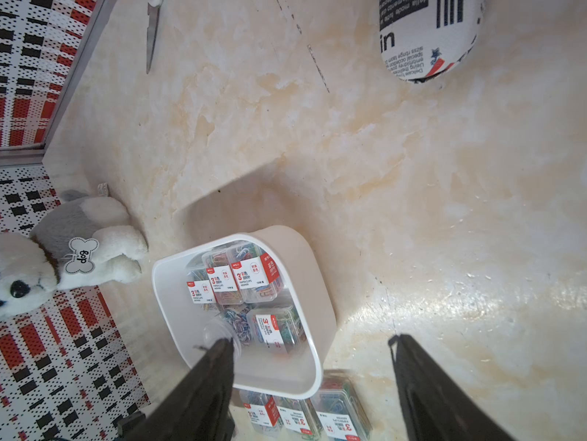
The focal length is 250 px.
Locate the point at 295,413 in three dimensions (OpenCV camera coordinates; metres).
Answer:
(0.004, 0.233, 0.323)

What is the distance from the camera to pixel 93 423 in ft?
2.221

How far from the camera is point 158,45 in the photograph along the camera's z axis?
324 millimetres

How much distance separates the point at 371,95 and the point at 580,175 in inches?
5.76

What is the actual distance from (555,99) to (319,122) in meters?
0.165

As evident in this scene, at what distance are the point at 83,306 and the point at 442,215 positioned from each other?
882mm

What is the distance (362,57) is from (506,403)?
297 millimetres

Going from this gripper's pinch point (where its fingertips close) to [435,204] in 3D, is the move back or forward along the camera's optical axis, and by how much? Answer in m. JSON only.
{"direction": "forward", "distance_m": 0.097}

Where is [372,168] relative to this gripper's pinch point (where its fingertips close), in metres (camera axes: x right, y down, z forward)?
(0.063, -0.092, 0.117)

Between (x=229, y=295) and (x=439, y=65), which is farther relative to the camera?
(x=229, y=295)

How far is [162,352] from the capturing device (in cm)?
57.1

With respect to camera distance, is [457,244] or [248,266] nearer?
[457,244]

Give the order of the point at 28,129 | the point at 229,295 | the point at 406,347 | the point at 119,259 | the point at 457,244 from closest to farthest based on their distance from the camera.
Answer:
the point at 406,347 → the point at 457,244 → the point at 229,295 → the point at 119,259 → the point at 28,129

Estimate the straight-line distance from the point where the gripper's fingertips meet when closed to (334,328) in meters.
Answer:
0.177

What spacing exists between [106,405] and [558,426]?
927 millimetres

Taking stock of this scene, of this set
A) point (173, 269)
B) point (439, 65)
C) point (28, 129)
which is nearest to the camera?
point (439, 65)

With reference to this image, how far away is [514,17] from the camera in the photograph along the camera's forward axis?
14.1 centimetres

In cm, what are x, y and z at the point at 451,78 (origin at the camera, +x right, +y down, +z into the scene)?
(11.3, -9.4, 16.6)

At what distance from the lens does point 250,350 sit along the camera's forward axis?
321 millimetres

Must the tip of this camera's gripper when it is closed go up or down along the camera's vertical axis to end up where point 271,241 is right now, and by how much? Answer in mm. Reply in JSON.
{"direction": "up", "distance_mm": 32}

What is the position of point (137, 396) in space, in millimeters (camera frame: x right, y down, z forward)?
(-446, 470, 749)

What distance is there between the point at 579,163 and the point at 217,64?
0.323 meters

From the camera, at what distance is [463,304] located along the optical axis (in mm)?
199

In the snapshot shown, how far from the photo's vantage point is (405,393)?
3.35 inches

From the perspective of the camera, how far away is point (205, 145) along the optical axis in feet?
1.060

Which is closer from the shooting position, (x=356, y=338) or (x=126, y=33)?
(x=356, y=338)

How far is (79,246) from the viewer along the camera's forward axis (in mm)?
411
